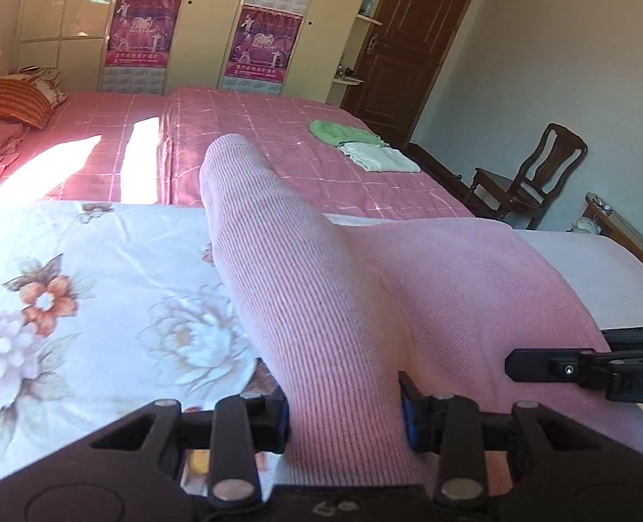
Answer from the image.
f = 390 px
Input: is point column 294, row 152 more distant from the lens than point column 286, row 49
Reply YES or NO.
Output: NO
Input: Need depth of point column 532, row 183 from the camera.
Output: Its depth is about 241 centimeters.
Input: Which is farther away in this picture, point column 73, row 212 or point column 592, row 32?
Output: Point column 592, row 32, it's more distant.
